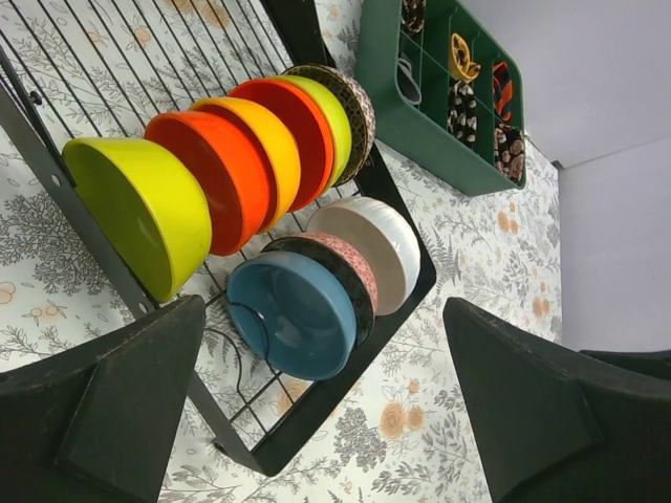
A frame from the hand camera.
(1) What's the sideways correction so the jaws line up with the green plastic divided tray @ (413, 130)? (Unit: inches)
Solution: 4.2 right
(2) How far away is the white bowl @ (367, 222) from the hand's fingertips? (Unit: inches)
Solution: 8.1
(3) Looking at the image, how far left or right of the fingertips is the lime-yellow bowl @ (141, 194)? (Unit: inches)
Solution: 4.0 left
(4) Looking at the image, is the blue bowl @ (304, 308) situated on the gripper's left or right?
Solution: left
(5) If the end effector travels 23 inches straight along where it's pointed, does it stop short of the green plastic divided tray? (yes/no)
Solution: No.
